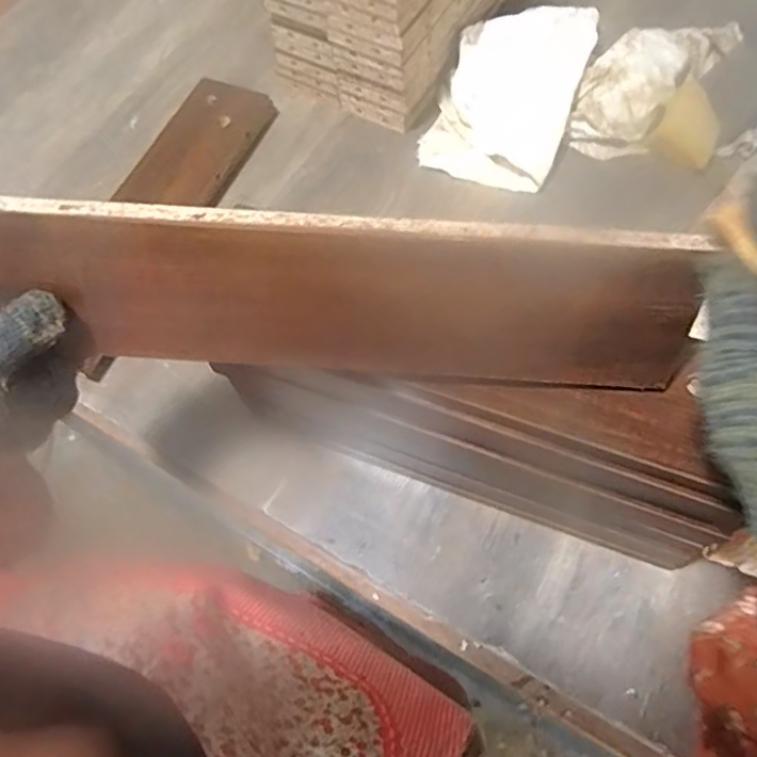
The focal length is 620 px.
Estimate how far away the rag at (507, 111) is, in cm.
65.9
